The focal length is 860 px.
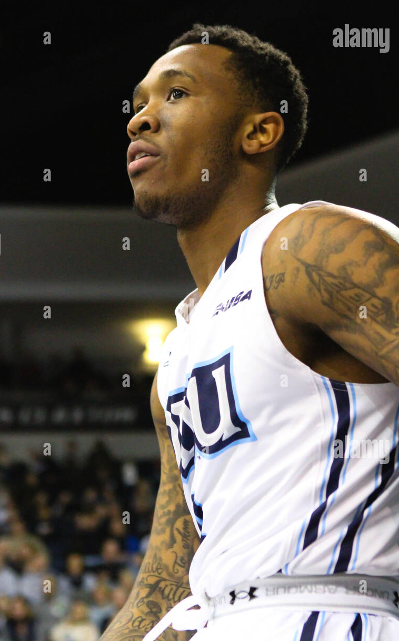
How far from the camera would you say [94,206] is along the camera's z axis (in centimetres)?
1055

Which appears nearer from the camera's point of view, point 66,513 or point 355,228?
point 355,228

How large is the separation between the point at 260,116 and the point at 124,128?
7181 millimetres

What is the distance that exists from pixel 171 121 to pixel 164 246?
29.4 feet

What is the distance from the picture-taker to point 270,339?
1.38m

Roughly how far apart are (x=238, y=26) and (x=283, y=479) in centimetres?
631

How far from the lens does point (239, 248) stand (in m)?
1.63

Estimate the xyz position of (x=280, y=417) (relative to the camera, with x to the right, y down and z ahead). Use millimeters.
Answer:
(129, 155, 1379)

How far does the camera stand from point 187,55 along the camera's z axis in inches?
71.8

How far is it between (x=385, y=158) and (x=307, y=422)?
24.2ft

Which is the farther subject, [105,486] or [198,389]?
[105,486]

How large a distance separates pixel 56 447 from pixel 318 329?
9.00 meters

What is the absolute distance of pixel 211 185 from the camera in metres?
1.75

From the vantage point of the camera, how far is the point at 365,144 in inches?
340

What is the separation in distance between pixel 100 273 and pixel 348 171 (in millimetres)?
3558

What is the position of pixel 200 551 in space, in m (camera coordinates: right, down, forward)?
(0.00, 0.40, 1.48)

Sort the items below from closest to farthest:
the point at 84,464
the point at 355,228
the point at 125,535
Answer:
the point at 355,228, the point at 125,535, the point at 84,464

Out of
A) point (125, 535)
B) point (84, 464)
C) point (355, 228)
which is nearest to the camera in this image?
point (355, 228)

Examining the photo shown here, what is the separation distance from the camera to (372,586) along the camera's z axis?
1.34 m

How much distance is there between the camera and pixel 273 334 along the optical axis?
54.2 inches

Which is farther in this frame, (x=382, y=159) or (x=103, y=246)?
(x=103, y=246)

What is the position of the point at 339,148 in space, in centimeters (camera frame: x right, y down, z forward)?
(142, -175, 881)

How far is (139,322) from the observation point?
1167 centimetres
